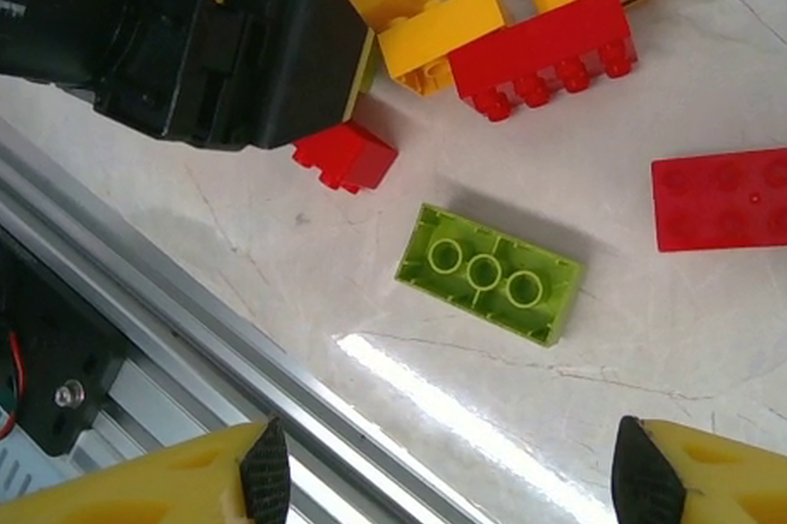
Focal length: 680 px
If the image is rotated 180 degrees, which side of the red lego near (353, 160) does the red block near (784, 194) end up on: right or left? left
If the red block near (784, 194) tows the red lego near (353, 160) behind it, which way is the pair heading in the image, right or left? right
